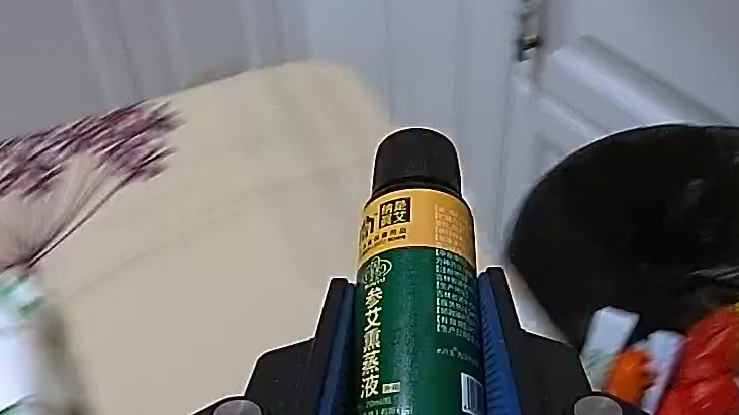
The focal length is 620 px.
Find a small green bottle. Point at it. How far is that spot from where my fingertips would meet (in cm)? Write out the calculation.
Where the fingertips would meet: at (413, 304), depth ≈ 13.1 cm
Small green bottle: at (420, 374), depth ≈ 9.3 cm
Ahead = object depth - fingertip depth = 9.3 - 13.1 = -3.8 cm
Right of the fingertips ≈ 0.1 cm
Down from the fingertips ≈ 0.2 cm
Straight-line distance = sqrt(ahead^2 + right^2 + down^2) = sqrt((-3.8)^2 + 0.1^2 + 0.2^2) = 3.8 cm
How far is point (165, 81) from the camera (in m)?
1.106
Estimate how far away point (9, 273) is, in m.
0.219
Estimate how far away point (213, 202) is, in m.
0.252
